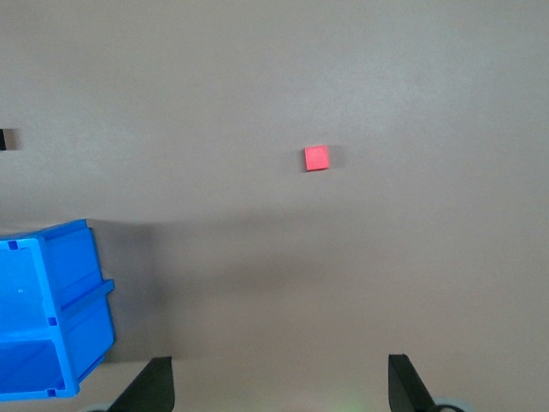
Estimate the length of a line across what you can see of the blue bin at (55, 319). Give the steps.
Actual size ~ 25.4 cm
Edges: (57, 226), (57, 396)
Apparent size = 396 - 226 = 170 px
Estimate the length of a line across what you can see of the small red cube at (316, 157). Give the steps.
Actual size ~ 3.8 cm
Edges: (315, 145), (318, 170)
Apparent size = sqrt((318 - 315)**2 + (170 - 145)**2) = 25 px
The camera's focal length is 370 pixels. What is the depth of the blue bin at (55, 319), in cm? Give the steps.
Depth = focal length * actual size / apparent size = 370 * 25.4 / 170 = 55.3 cm
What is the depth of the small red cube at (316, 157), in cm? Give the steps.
Depth = focal length * actual size / apparent size = 370 * 3.8 / 25 = 56.2 cm
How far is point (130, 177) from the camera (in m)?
0.621
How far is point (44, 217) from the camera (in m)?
0.642
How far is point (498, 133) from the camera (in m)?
0.582
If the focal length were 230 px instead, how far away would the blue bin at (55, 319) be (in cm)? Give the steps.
Depth = focal length * actual size / apparent size = 230 * 25.4 / 170 = 34.4 cm
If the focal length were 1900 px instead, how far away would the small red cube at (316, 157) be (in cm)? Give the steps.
Depth = focal length * actual size / apparent size = 1900 * 3.8 / 25 = 288.8 cm
